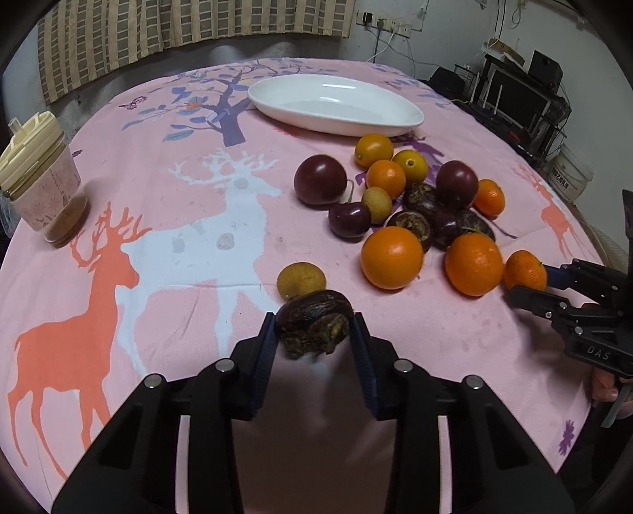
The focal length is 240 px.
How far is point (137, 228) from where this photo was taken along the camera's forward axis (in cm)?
15.6

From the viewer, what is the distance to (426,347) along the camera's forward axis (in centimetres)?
12.7

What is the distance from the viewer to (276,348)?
11.3 centimetres

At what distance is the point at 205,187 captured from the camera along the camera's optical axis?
191 mm

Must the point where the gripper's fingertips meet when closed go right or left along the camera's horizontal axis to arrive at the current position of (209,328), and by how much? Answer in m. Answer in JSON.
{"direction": "left", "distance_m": 0.058}

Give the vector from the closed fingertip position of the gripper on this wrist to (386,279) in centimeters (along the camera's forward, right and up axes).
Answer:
(0.4, 4.2, 2.4)

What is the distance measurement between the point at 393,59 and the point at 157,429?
1.52 meters

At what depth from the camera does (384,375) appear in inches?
2.88

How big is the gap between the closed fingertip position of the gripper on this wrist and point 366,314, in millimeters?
33

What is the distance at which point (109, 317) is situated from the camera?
0.12m

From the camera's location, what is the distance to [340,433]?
3.86 inches

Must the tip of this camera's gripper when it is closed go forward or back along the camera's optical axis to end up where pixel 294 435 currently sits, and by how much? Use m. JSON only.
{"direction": "back", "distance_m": 0.034}

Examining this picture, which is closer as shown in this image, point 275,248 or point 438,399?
point 438,399

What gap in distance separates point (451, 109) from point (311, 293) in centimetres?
58.1

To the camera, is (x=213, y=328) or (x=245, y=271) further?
(x=245, y=271)

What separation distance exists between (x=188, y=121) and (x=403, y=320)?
1.154ft

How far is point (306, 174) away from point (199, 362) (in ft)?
0.46

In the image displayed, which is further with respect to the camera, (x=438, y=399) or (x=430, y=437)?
(x=438, y=399)

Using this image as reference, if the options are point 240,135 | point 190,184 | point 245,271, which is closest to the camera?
point 245,271

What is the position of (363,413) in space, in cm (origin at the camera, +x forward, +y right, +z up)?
(10.5, 2.6, -7.9)

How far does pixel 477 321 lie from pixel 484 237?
0.06 metres

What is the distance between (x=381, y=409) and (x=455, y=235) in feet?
0.48

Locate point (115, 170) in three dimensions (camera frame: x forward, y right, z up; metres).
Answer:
(0.198, -0.228, 0.104)

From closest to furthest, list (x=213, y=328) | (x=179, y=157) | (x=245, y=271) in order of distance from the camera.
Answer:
(x=213, y=328) → (x=245, y=271) → (x=179, y=157)

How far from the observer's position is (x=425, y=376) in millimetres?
68

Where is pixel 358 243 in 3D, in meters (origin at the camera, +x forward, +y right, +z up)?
(0.171, 0.032, 0.012)

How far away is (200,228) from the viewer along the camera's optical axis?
6.45 inches
